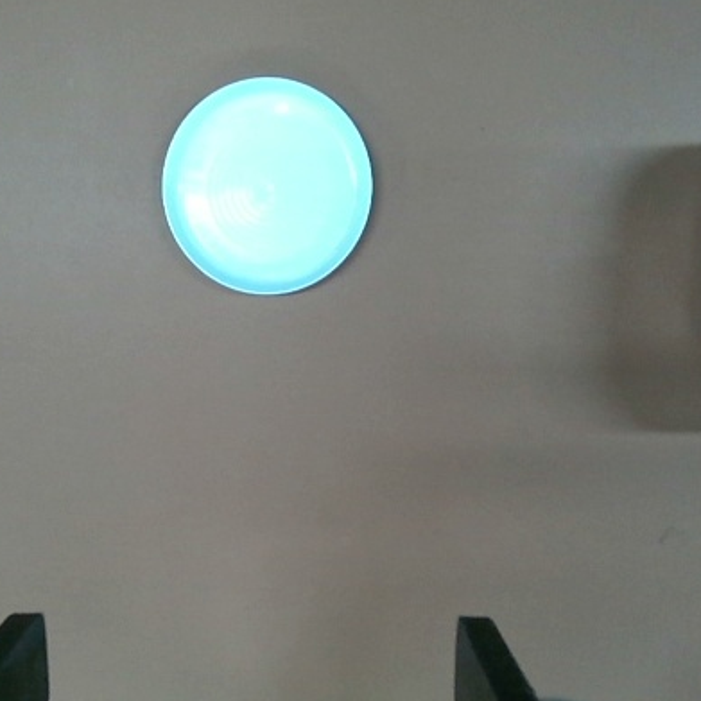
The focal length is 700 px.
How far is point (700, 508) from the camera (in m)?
0.67
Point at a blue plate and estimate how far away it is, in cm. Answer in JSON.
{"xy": [266, 180], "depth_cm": 62.3}
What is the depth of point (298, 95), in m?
0.60
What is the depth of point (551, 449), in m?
0.66
